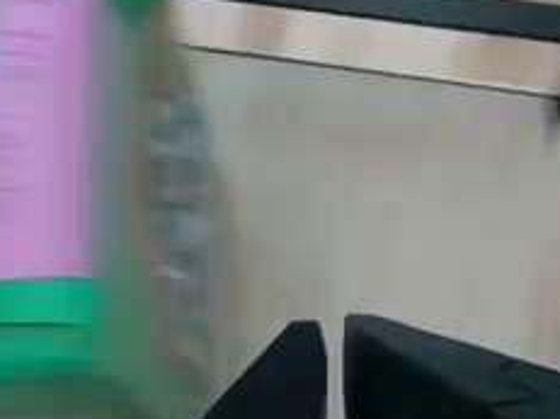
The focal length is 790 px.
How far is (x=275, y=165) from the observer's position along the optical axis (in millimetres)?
217

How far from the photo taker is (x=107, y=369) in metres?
0.07

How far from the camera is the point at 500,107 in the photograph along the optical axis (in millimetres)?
216

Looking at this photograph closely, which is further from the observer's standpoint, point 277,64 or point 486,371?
point 277,64

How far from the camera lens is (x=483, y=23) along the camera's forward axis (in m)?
0.19

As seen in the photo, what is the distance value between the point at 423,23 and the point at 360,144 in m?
0.04

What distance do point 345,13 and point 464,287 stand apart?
7.5 centimetres

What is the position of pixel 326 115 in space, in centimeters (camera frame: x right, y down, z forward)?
(1.3, -2.6, 22.1)

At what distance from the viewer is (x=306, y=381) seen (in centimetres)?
8.0

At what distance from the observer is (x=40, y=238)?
7.2 centimetres

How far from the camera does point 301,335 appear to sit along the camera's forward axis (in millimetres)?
96

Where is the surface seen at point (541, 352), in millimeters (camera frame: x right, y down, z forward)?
(109, 60, 331)

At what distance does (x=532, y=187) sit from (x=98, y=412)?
14.9cm

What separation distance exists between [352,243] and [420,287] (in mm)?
21

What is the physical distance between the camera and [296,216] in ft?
0.68

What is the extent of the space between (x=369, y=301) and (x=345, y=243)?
1.7 cm

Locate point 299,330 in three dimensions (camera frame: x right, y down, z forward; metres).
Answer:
(0.002, 0.015, 0.097)

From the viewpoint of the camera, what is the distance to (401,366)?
81 mm
